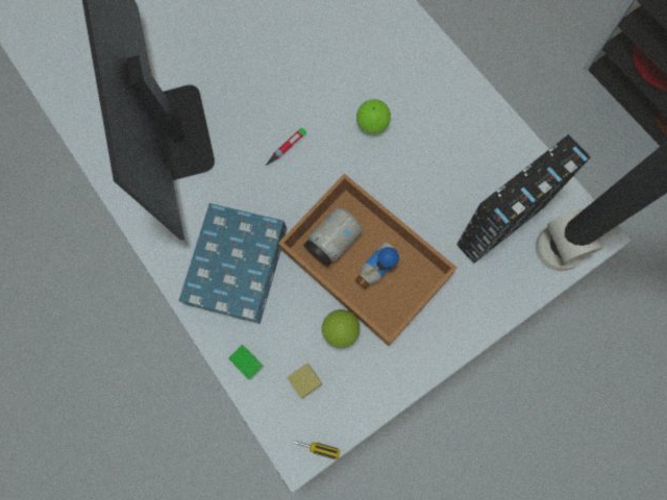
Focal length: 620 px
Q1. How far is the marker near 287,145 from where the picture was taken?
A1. 1.37 m.

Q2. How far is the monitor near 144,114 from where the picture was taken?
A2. 1.18 m.

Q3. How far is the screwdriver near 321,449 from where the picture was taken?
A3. 1.21 m.

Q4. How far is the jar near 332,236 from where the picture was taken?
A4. 1.25 m.

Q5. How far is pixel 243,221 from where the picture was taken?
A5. 1.28 m.

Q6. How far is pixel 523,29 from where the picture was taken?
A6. 2.25 m.

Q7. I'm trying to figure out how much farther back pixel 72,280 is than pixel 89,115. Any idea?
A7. 0.68 m.

